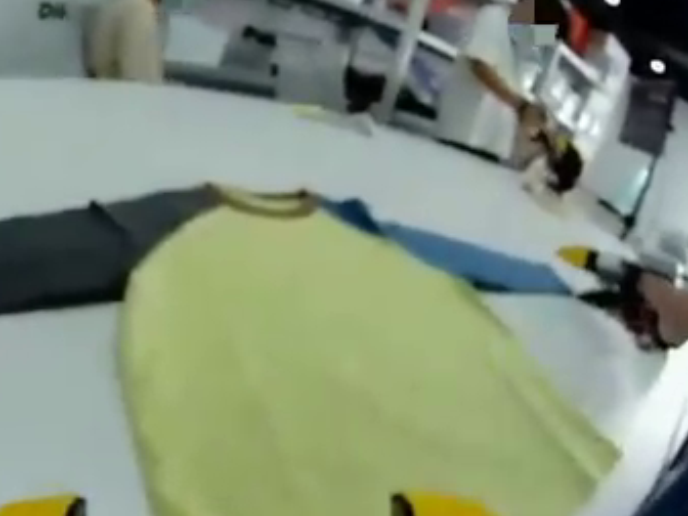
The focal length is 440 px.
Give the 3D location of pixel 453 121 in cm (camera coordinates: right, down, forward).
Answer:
(47.3, -56.1, 172.1)

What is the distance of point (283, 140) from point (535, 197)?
3.202 ft

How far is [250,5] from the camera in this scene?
247.3cm

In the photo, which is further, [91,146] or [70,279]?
[91,146]

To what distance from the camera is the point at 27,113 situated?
1.822 feet

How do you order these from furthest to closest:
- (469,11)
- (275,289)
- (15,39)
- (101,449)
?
1. (469,11)
2. (15,39)
3. (275,289)
4. (101,449)

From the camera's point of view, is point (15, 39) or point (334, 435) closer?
point (334, 435)

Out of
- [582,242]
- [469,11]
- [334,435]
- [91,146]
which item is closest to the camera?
[334,435]

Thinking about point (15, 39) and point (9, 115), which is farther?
point (15, 39)

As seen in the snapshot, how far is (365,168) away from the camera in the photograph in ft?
2.629

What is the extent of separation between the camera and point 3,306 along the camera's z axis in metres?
0.211

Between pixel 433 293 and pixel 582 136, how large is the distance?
15.581 ft

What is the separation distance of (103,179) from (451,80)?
160.8 cm

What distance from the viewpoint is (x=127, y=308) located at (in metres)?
0.249

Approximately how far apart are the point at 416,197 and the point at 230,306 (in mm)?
520

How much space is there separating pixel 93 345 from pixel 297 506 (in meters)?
0.151

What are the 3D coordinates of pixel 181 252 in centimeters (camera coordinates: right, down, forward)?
(-13.1, -0.6, 33.7)

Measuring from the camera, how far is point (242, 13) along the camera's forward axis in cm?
247.8

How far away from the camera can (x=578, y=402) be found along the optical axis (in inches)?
14.71

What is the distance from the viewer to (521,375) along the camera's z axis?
14.44 inches

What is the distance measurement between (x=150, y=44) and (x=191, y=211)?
3.556 feet

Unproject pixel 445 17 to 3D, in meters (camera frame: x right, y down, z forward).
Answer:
(0.820, -1.716, 2.757)

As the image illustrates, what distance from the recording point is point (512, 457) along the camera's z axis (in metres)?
0.272
